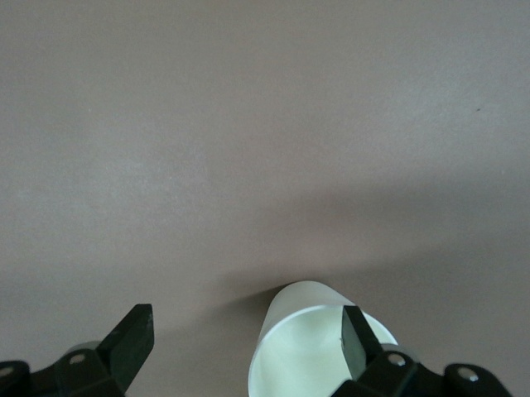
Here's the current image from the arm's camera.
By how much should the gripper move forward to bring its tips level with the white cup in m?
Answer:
about 0.059 meters
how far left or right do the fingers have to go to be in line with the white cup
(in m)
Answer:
0.033 meters to the right
